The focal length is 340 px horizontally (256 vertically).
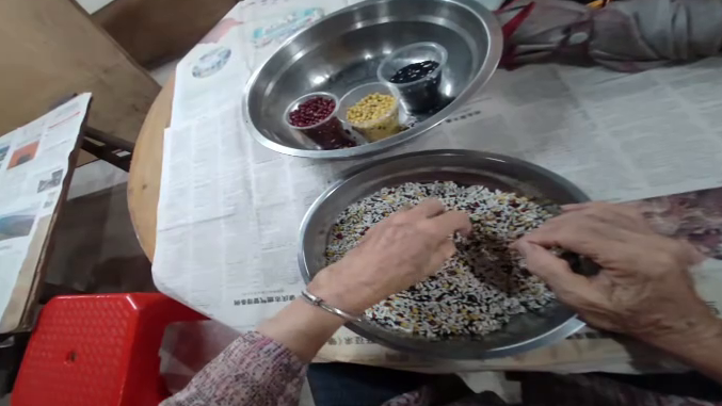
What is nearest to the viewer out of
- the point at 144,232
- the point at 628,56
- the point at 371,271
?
the point at 371,271

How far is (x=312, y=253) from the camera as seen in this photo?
0.360 meters

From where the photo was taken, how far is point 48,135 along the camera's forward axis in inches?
33.13

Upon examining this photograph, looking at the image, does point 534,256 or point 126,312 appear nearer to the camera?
point 534,256

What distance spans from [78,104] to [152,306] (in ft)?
2.858

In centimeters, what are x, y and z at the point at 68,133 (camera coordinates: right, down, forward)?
(-81.4, -27.1, 79.8)

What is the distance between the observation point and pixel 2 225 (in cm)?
69.8

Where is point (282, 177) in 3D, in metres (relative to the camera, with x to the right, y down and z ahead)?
(-0.104, -0.045, 0.448)

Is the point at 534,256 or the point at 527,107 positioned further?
the point at 527,107

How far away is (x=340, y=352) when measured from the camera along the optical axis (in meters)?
0.332

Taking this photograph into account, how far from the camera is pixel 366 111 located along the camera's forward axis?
395 millimetres

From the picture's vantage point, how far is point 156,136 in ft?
1.895

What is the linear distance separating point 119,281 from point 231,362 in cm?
117.8

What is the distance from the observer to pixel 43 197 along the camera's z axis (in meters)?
0.705

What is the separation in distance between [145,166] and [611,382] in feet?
2.259

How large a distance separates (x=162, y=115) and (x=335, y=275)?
1.871 feet

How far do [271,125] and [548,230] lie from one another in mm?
335

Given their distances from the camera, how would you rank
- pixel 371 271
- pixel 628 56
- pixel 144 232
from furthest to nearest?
pixel 144 232 → pixel 628 56 → pixel 371 271

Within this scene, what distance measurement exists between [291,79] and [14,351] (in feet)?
3.500

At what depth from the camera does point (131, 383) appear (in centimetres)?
44.5

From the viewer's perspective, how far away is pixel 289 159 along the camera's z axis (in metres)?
0.453

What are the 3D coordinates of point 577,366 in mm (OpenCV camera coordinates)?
(163, 174, 320)
